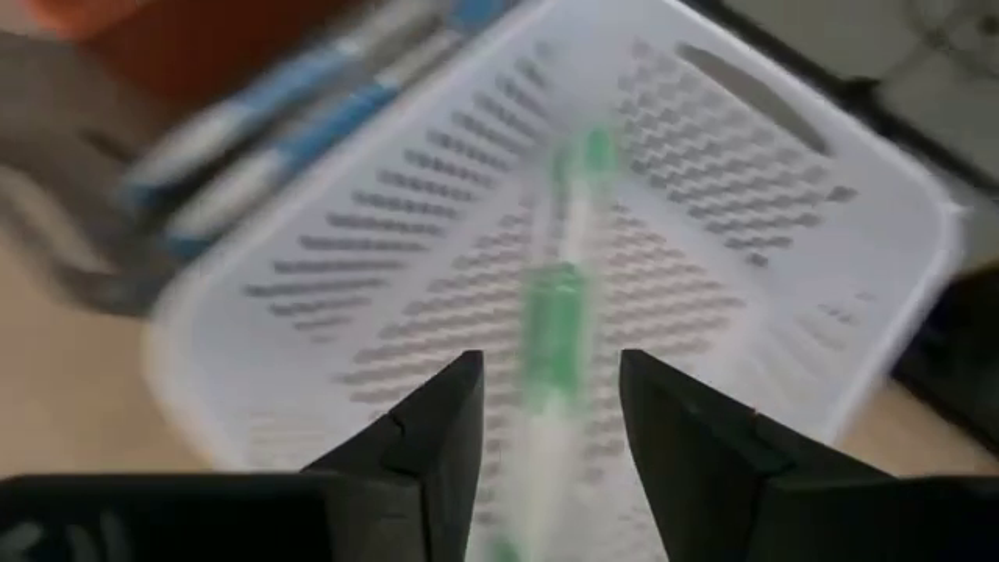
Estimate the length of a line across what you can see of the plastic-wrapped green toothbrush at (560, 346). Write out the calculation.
Real size ≈ 2.9 cm
Edges: (524, 341), (590, 350)
Size in the image = √((590 - 524)² + (350 - 341)²) = 67 px
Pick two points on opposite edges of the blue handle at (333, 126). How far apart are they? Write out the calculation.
Real size ≈ 5.1 cm
Edges: (288, 157), (393, 87)
Size in the image = √((393 - 288)² + (157 - 87)²) = 126 px
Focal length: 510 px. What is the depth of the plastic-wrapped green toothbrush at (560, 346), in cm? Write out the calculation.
Distance = focal length · real size / size in the image = 510 · 2.9 / 67 = 22.1 cm
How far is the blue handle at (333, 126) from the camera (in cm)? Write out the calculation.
Distance = focal length · real size / size in the image = 510 · 5.1 / 126 = 20.6 cm
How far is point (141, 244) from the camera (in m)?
0.22
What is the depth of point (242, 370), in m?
0.16
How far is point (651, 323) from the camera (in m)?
0.22
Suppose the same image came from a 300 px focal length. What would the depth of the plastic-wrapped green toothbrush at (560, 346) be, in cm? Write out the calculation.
Distance = focal length · real size / size in the image = 300 · 2.9 / 67 = 13.0 cm
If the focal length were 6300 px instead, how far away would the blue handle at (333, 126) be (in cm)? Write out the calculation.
Distance = focal length · real size / size in the image = 6300 · 5.1 / 126 = 255.0 cm
